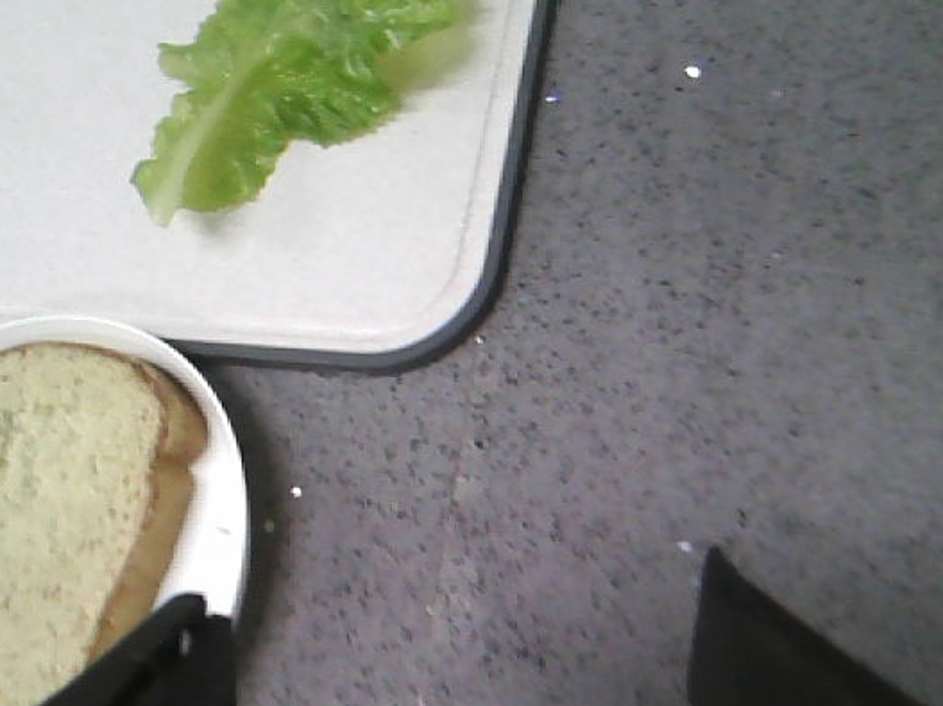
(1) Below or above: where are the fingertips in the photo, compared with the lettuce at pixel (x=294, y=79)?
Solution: The fingertips appear below the lettuce at pixel (x=294, y=79) in the photo.
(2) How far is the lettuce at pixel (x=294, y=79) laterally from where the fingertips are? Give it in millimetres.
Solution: To line the gripper up with the lettuce at pixel (x=294, y=79), it needs to move 63 mm left.
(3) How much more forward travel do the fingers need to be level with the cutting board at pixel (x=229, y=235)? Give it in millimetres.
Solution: Ignoring sideways offset, the cutting board at pixel (x=229, y=235) is ahead of the fingertips along the gripper's pointing direction by 255 mm.
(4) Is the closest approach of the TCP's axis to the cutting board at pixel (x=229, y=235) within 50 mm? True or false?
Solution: False.
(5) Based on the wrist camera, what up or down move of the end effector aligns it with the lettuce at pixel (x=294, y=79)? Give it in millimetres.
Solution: In the gripper frame, the vertical correction needed to align with the lettuce at pixel (x=294, y=79) is 70 mm up.
